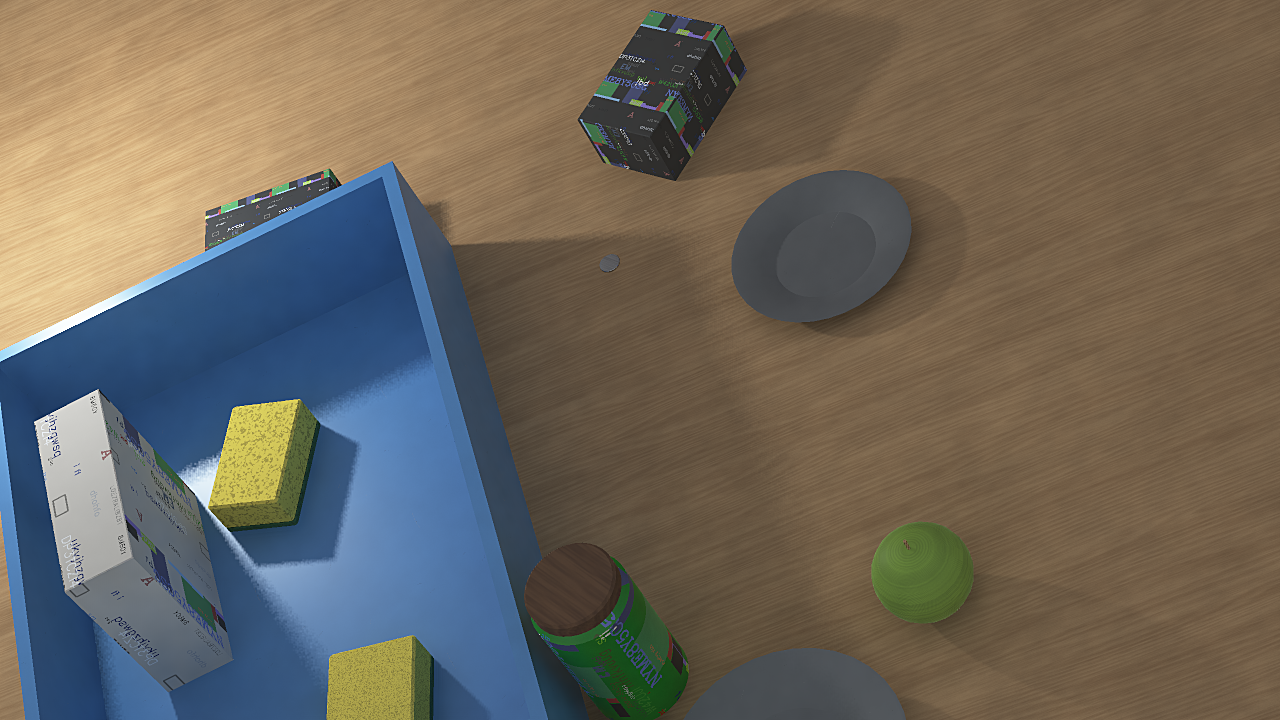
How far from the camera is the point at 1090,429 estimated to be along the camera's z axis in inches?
80.44

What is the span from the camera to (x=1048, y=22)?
2.296 m

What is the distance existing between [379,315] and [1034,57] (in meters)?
0.605

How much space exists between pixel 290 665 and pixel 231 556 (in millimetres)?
137

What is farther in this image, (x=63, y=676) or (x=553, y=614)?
(x=63, y=676)

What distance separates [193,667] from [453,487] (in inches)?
10.05

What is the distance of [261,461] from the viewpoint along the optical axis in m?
2.282

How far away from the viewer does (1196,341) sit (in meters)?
2.054

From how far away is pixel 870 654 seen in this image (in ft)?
6.565

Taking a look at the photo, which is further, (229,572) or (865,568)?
(229,572)

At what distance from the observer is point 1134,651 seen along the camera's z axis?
192.1 cm

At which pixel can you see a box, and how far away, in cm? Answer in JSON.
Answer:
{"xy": [131, 542], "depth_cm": 211.4}

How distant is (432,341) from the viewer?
217.9 centimetres

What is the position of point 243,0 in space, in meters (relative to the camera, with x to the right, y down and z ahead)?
(-0.394, -0.357, 2.714)

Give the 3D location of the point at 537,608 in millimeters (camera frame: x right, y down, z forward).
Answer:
(-73, 177, 1950)

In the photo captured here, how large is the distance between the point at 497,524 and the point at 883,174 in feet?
1.523

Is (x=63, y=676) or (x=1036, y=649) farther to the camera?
(x=63, y=676)

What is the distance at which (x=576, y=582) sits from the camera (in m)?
1.951
